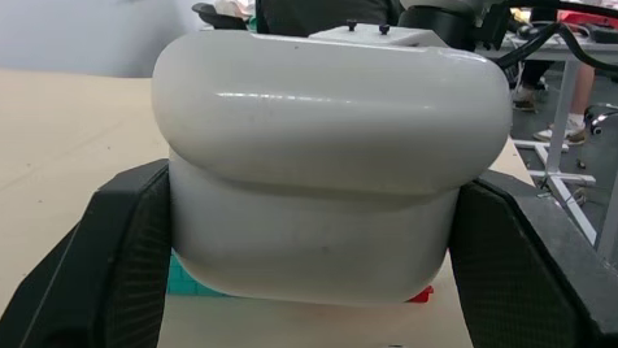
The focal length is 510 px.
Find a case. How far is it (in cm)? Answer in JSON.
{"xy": [333, 164], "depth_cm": 7.5}
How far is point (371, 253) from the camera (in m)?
0.087
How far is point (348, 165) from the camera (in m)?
0.075
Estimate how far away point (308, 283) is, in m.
0.089
